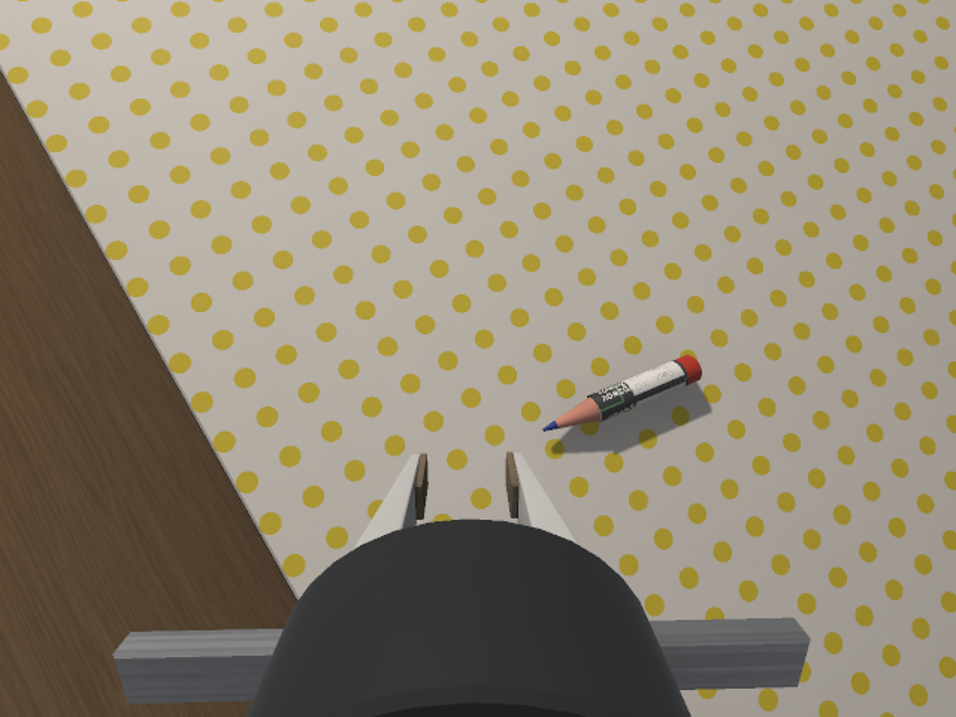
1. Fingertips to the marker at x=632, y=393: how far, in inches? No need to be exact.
Around 5 in, I'd say.
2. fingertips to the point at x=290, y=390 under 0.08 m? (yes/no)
No.
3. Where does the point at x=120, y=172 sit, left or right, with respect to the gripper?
Easy: left.
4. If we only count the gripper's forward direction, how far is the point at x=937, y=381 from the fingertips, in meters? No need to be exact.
It's 0.13 m.
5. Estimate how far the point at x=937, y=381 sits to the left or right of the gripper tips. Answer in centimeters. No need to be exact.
Around 30 cm to the right.
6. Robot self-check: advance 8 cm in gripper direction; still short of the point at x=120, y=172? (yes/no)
Yes.
